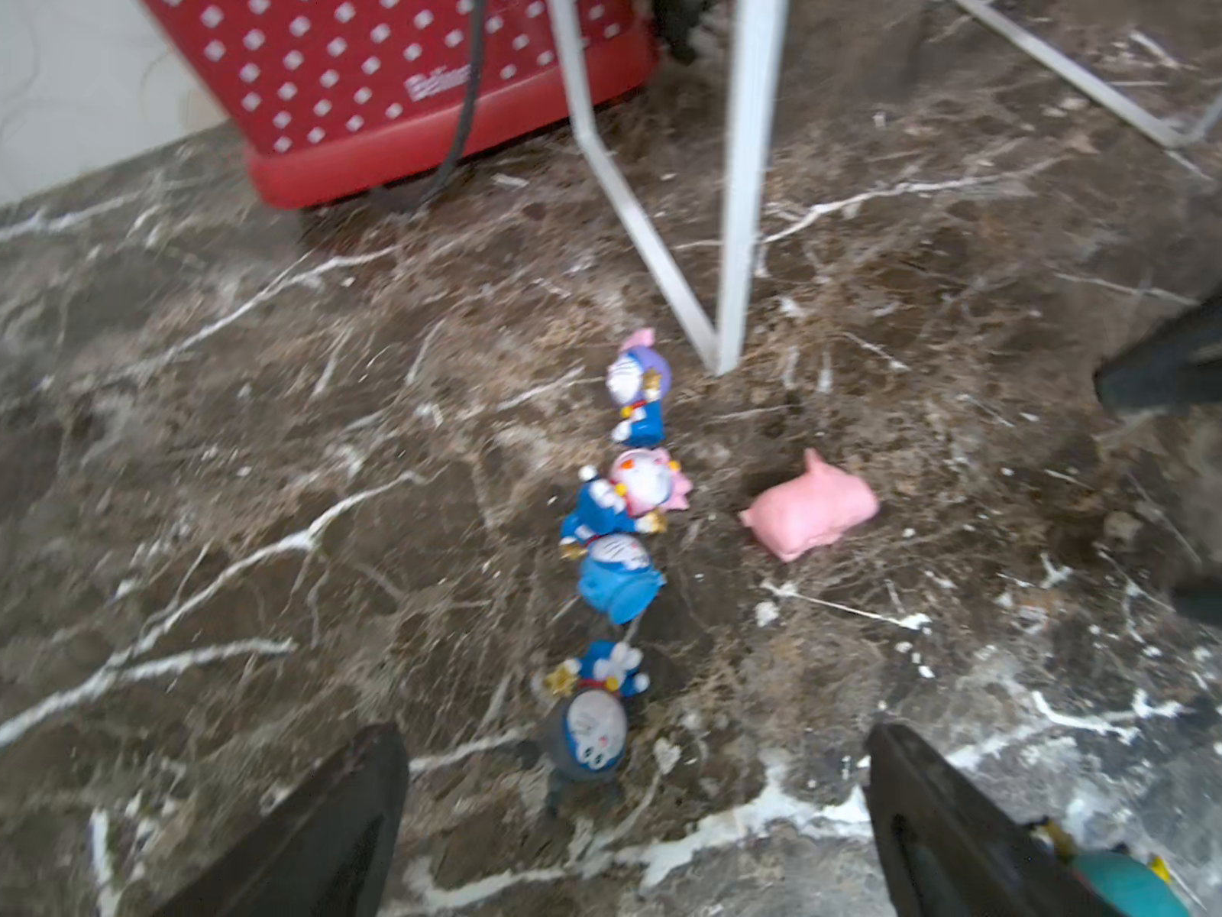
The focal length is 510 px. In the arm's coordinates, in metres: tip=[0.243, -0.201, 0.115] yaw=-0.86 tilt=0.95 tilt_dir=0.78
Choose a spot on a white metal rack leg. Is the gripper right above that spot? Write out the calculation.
White metal rack leg: pixel (763, 49)
Where the gripper would land: (662, 744)
Gap right in the image ≈ 0.037 m
Gap up in the image ≈ 0.152 m
Image right, in the arm's axes = (cos(yaw), sin(yaw)) = (cos(-0.86), sin(-0.86)) = (0.652, -0.758)
Image up, in the arm's axes = (-sin(yaw), cos(yaw)) = (0.758, 0.652)
Move = gap right × image right + gap up × image up = 0.037 × (0.652, -0.758) + 0.152 × (0.758, 0.652) = (0.139, 0.071) m
Target = tip + move = (0.243, -0.201) + (0.139, 0.071) = (0.382, -0.130) m
Distance to move = √(0.139² + 0.071²) = 0.156 m
Lined up (within 0.02 m)? 0.156 ≥ 0.02, so no
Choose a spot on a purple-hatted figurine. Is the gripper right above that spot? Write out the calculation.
Purple-hatted figurine: pixel (641, 377)
Where the gripper would land: (662, 744)
Gap right in the image ≈ -0.004 m
Gap up in the image ≈ 0.136 m
Image right, in the arm's axes = (cos(yaw), sin(yaw)) = (cos(-0.86), sin(-0.86)) = (0.652, -0.758)
Image up, in the arm's axes = (-sin(yaw), cos(yaw)) = (0.758, 0.652)
Move = gap right × image right + gap up × image up = -0.004 × (0.652, -0.758) + 0.136 × (0.758, 0.652) = (0.100, 0.092) m
Target = tip + move = (0.243, -0.201) + (0.100, 0.092) = (0.343, -0.109) m
Distance to move = √(0.100² + 0.092²) = 0.136 m
Lined up (within 0.02 m)? 0.136 ≥ 0.02, so no
